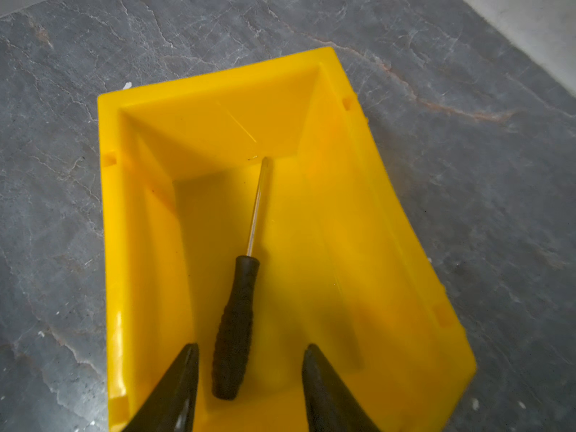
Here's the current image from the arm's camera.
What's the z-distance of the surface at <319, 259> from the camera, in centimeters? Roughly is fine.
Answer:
It's about 17 centimeters away.
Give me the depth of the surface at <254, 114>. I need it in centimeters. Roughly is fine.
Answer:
Depth: 13 centimeters.
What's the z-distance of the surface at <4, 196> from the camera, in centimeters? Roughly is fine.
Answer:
It's roughly 16 centimeters from the lens.
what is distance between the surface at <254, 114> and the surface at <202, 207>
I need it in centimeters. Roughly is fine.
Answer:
roughly 7 centimeters
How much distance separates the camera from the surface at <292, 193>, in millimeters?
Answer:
Somewhere near 178 millimeters.
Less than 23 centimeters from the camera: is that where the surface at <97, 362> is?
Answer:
yes
